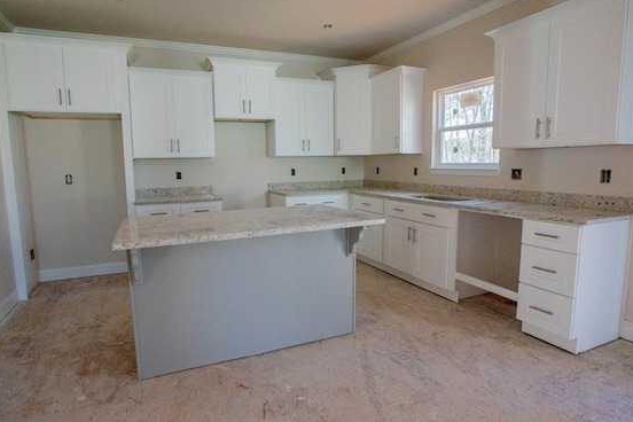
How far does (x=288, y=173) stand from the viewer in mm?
5059

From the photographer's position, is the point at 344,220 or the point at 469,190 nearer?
the point at 344,220

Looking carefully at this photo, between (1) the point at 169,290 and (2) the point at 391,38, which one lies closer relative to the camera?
(1) the point at 169,290

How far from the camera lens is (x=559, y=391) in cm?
212

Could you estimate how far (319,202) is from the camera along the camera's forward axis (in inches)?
182

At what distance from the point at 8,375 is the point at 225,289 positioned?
1.41 metres

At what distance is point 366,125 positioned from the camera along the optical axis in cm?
474

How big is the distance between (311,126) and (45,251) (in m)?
3.37

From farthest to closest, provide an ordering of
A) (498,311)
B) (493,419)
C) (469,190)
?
(469,190), (498,311), (493,419)

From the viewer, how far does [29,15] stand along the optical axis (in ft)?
11.0

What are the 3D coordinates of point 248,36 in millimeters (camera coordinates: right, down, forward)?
(-756, -1928, 4084)

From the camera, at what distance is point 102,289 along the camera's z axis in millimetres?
3742

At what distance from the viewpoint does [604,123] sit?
2.48 m

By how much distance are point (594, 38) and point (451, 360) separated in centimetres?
227

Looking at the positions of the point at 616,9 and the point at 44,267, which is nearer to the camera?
the point at 616,9

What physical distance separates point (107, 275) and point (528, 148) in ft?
14.5

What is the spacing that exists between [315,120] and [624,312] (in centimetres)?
353

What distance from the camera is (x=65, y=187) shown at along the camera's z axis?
13.0 ft

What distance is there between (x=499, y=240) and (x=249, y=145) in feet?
10.0

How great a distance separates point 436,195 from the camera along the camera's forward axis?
413 cm

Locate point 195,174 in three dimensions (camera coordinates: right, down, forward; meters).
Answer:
(-1.48, -0.44, 4.51)

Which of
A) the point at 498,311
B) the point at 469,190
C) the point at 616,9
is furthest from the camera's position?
the point at 469,190

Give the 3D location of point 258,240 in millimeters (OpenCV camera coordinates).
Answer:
(-378, 189, 2411)
